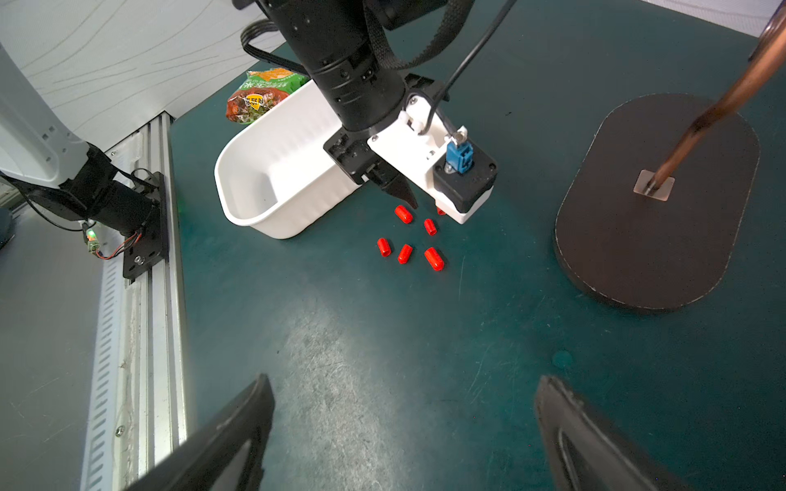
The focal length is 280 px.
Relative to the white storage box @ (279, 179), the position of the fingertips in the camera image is lower.
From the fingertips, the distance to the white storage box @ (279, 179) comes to 41.2 centimeters.
